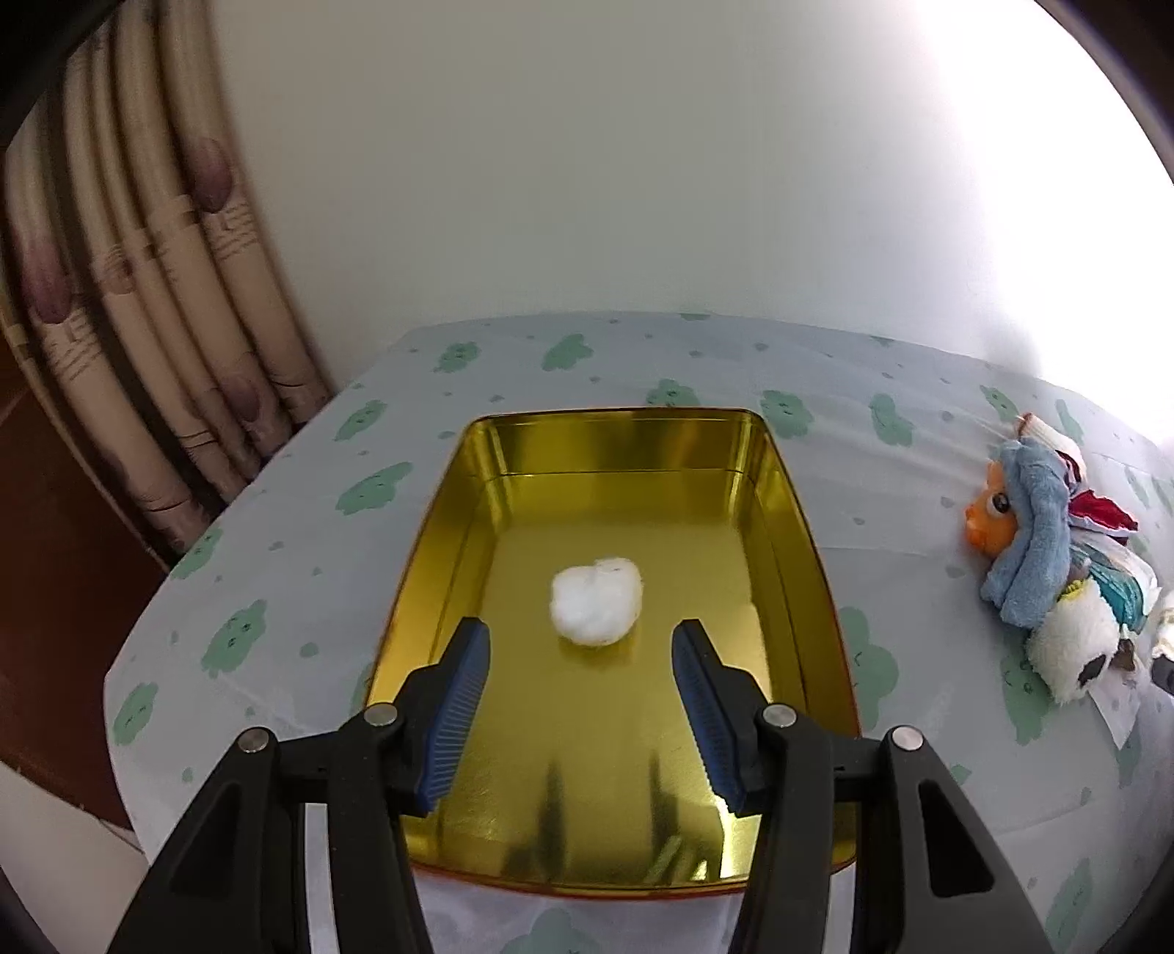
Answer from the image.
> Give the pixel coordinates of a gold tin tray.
x=441, y=558
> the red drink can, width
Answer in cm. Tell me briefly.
I can't see the red drink can here.
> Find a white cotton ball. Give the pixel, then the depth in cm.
x=596, y=602, 19.0 centimetres
